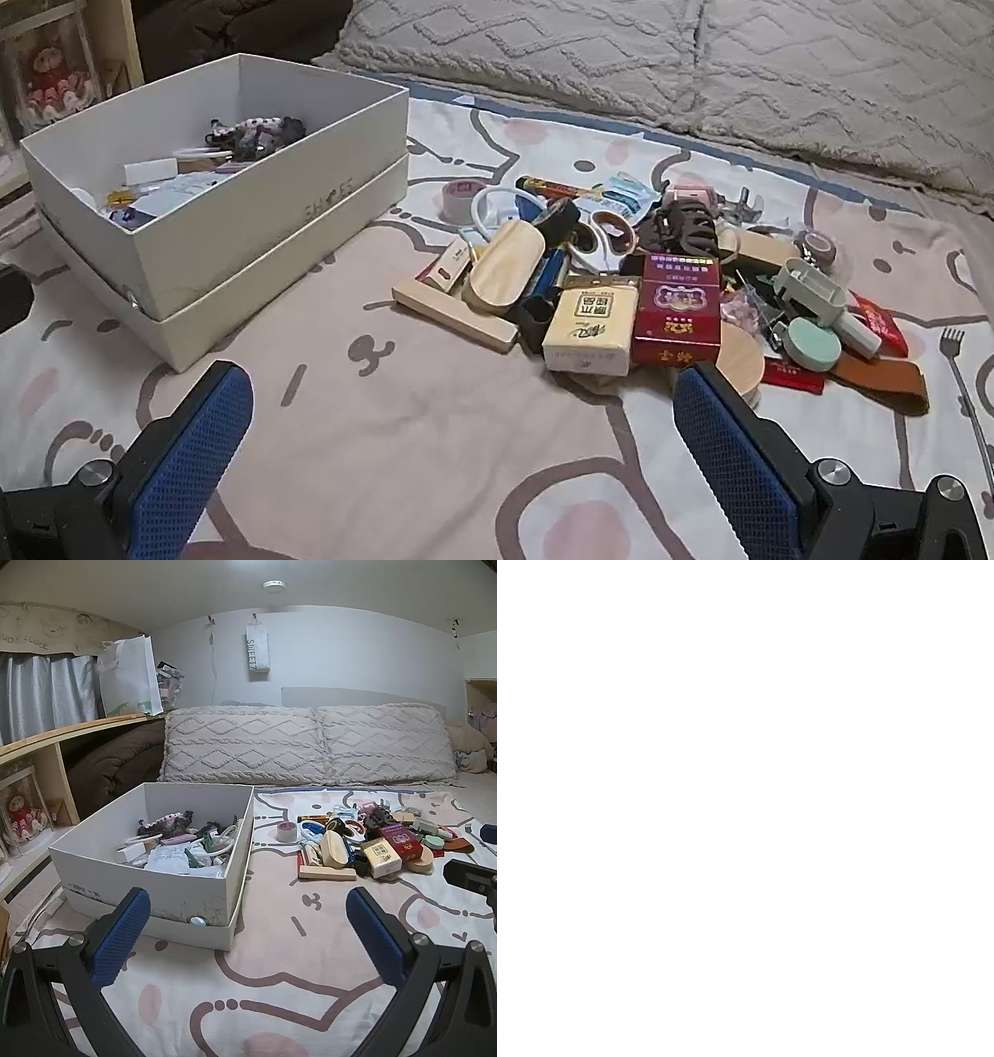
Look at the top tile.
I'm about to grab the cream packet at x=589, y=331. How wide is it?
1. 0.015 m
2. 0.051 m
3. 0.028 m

2. 0.051 m

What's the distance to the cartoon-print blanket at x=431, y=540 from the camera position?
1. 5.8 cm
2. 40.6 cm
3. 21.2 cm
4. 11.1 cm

3. 21.2 cm

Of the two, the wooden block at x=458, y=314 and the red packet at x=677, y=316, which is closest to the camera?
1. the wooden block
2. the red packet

2. the red packet

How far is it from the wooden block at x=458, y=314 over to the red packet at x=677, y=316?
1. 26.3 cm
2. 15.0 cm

2. 15.0 cm

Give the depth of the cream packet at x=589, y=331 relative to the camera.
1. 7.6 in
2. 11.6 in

2. 11.6 in

